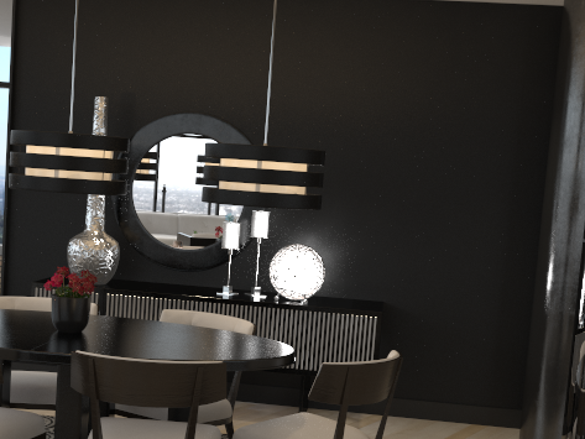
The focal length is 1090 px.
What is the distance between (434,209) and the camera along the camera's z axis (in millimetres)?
7246

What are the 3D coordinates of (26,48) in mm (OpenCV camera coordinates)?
(-1814, -1160, 7457)

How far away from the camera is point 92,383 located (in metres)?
4.27

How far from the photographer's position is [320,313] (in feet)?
22.1

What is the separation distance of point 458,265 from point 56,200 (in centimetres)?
276

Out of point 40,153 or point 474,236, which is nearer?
point 40,153

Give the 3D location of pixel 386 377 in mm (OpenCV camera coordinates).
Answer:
(405, 685, 4710)

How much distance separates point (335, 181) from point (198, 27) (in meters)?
1.37

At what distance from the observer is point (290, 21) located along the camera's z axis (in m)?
7.29

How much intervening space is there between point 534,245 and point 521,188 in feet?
1.24

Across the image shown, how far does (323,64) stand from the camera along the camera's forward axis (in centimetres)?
728

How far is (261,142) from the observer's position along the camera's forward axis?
24.1ft

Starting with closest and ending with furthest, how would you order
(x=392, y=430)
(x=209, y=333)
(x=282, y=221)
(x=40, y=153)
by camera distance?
(x=40, y=153)
(x=209, y=333)
(x=392, y=430)
(x=282, y=221)

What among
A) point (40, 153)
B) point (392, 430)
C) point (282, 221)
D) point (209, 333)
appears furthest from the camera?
point (282, 221)

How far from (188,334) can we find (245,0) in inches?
115

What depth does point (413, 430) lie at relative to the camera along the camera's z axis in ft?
22.7

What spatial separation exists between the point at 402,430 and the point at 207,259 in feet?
5.69

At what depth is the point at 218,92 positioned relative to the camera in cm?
735

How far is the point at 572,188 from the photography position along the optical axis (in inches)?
257

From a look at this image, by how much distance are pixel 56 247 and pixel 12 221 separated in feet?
1.17

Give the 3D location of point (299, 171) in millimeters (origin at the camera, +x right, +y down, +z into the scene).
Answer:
(30, -207, 4800)

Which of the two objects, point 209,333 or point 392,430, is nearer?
point 209,333

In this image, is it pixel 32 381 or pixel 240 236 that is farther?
pixel 240 236
